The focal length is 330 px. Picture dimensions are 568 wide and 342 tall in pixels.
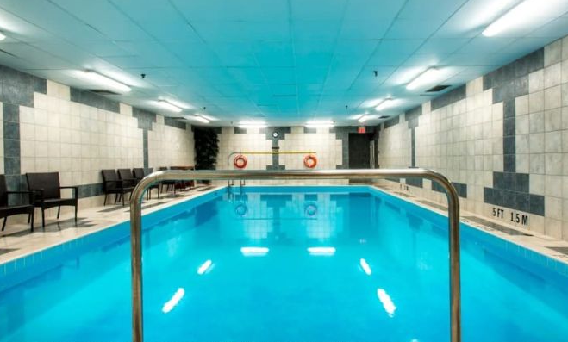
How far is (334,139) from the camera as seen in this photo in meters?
14.6

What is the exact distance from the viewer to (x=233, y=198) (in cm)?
1025

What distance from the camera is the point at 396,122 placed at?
1157 centimetres

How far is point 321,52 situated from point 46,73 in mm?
4938

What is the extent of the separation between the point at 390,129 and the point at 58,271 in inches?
439

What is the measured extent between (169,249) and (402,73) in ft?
16.2

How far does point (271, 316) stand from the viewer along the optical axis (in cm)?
249

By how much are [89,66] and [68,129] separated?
208cm

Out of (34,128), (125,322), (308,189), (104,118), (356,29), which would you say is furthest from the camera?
(308,189)

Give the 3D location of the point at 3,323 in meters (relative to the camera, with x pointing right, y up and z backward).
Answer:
(-2.07, -1.13, -2.50)

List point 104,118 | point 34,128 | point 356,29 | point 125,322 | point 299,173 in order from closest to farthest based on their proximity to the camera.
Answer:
point 299,173, point 125,322, point 356,29, point 34,128, point 104,118

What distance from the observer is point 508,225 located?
5.02 metres

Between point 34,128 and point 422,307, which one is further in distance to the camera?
point 34,128

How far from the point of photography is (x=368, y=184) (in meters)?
12.9

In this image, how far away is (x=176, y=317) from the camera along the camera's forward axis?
2.54m

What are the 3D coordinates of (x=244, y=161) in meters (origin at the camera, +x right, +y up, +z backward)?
(-1.68, 0.41, -14.04)

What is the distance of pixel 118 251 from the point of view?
4.37 m

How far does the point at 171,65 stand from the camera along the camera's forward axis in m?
5.40

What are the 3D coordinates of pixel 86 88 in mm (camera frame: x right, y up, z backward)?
(-4233, 1781, -7158)

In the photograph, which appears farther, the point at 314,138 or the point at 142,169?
the point at 314,138

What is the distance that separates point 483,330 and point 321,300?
3.92 ft

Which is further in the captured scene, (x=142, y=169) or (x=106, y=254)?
(x=142, y=169)

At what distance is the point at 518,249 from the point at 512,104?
2.55m
